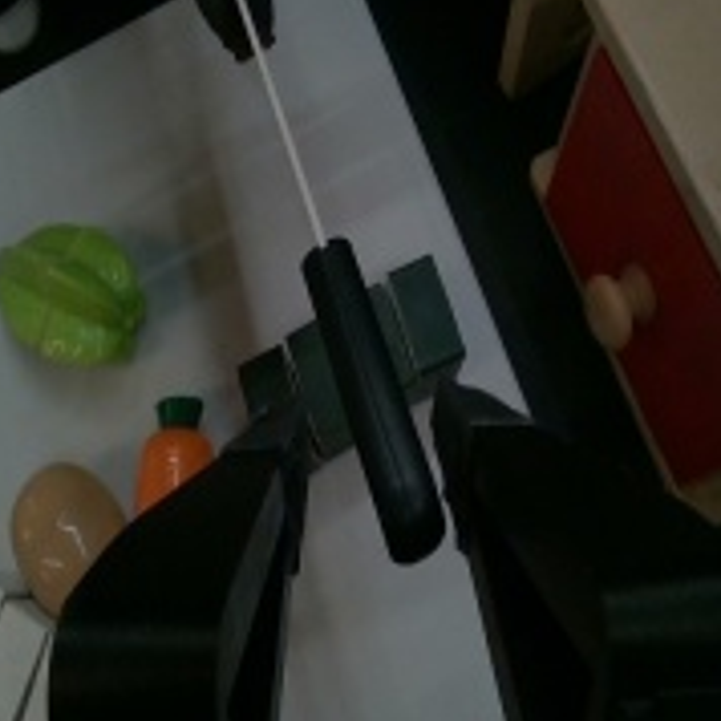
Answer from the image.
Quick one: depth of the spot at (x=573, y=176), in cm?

27.3 cm

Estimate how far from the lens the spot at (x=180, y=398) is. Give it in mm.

283 mm

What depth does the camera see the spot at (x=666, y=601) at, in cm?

7.4 cm

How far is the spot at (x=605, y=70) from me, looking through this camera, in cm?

22.6 cm

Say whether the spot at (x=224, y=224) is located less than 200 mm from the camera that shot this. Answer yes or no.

no

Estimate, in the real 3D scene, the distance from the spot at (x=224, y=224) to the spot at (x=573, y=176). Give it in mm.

170 mm

